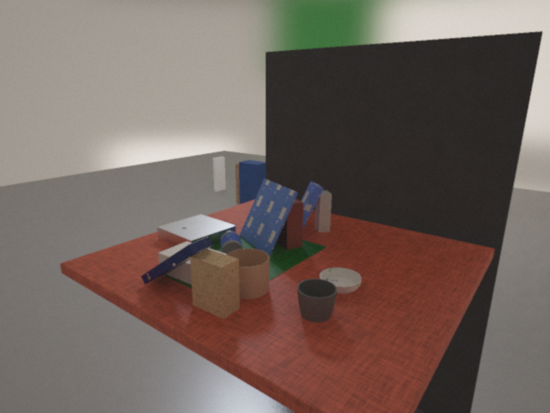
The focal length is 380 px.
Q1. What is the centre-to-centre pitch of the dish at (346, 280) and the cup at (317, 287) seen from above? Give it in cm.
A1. approx. 12.1 cm

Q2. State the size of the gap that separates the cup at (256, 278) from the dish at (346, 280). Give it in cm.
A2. approx. 10.7 cm

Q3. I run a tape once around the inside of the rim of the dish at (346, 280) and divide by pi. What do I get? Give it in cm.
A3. approx. 8.3 cm

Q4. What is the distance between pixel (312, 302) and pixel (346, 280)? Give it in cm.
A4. approx. 18.5 cm

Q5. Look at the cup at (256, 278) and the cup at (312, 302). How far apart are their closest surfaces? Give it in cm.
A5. approx. 8.2 cm

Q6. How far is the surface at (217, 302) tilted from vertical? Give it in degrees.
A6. approx. 0°

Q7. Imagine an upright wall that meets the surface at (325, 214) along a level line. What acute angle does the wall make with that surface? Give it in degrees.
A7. approx. 0°

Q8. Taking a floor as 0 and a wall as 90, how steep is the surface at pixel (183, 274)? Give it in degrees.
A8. approx. 90°

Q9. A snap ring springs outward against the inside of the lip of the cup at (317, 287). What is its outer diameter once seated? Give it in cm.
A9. approx. 6.7 cm

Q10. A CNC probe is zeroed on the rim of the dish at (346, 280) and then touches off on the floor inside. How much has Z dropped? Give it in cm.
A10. approx. 2.0 cm

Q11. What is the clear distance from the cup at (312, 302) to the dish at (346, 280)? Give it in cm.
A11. approx. 4.4 cm

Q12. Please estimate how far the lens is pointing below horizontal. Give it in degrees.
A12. approx. 17°

